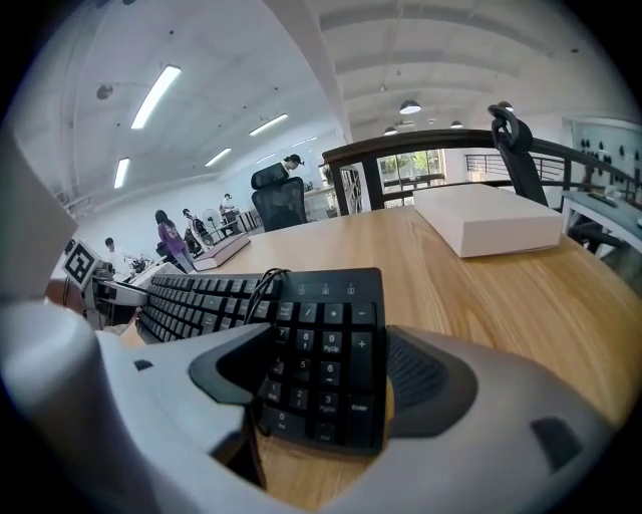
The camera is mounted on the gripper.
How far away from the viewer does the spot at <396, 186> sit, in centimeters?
702.0 cm
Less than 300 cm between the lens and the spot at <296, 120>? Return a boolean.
false
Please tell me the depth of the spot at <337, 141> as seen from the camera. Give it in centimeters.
430.9 cm
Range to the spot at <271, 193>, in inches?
50.2 in
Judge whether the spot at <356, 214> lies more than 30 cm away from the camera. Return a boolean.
true
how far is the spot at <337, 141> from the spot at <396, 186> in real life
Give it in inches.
166.4 in
